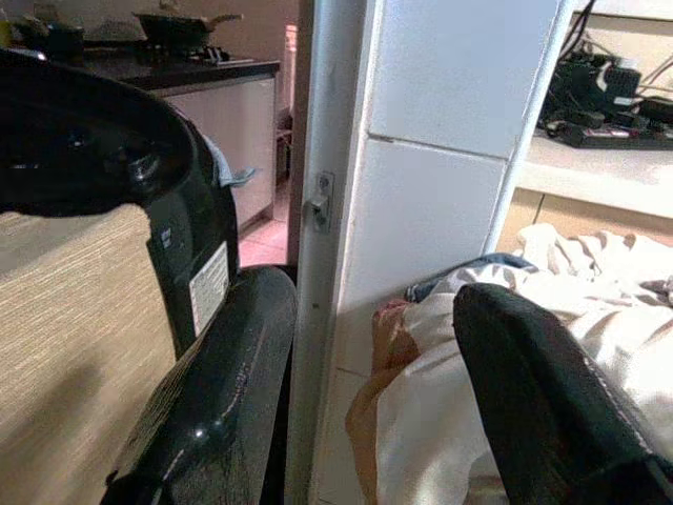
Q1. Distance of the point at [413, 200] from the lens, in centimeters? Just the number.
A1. 38.7

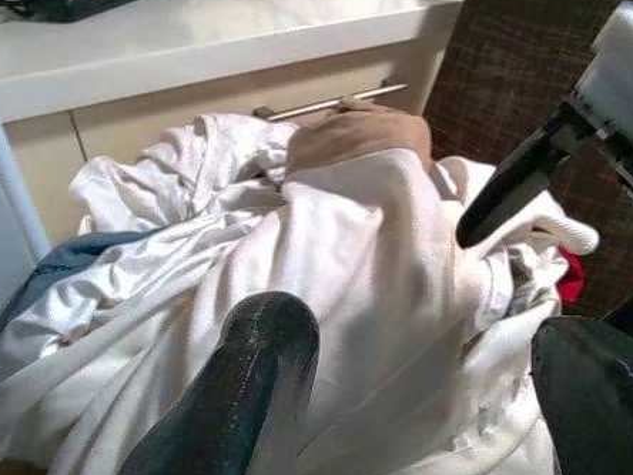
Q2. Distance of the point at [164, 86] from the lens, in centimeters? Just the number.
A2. 59.4

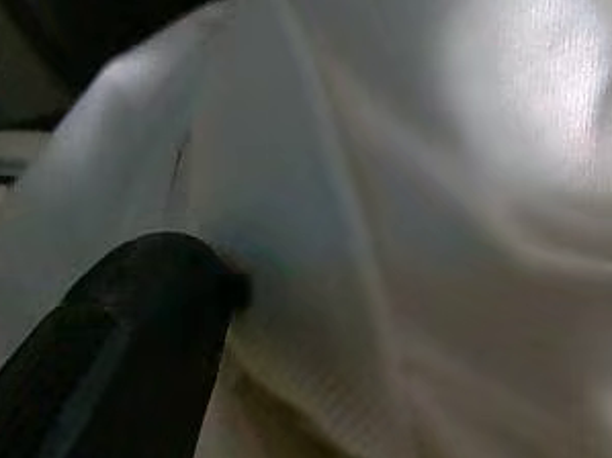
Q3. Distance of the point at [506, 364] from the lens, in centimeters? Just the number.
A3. 9.2

